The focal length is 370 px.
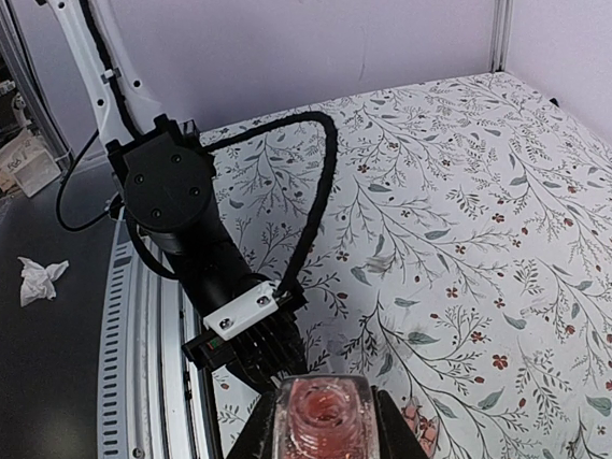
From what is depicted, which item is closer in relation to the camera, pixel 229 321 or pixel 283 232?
pixel 229 321

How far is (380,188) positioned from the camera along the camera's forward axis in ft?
1.627

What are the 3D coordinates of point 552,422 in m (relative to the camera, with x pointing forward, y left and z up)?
(0.253, -0.225, -0.182)

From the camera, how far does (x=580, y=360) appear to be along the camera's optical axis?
0.931 feet

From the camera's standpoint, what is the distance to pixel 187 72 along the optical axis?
2.132 feet

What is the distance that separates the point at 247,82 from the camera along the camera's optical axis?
2.283 feet

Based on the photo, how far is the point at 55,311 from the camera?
1.388 ft

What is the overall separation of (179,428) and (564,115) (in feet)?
2.631

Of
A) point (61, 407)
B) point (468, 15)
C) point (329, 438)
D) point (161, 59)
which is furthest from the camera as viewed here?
point (468, 15)

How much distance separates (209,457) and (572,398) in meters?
0.348

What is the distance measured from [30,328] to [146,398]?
239mm

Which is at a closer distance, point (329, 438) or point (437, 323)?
point (329, 438)

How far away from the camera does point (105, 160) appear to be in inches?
26.02

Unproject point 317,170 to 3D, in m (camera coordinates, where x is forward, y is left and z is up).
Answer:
(0.543, -0.018, 0.088)

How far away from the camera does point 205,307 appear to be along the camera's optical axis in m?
0.267

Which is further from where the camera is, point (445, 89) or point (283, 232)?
point (445, 89)

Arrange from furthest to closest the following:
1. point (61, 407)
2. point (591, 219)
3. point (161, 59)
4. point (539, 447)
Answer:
point (161, 59) → point (591, 219) → point (61, 407) → point (539, 447)

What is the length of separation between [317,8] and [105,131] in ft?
1.735

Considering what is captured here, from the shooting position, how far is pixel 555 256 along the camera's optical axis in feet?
1.224

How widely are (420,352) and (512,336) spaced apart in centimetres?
9.9

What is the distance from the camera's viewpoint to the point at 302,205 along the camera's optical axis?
0.495 m

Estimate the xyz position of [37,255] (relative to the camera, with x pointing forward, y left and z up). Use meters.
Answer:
(0.506, 0.455, -0.046)

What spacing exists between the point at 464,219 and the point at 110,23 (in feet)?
1.445
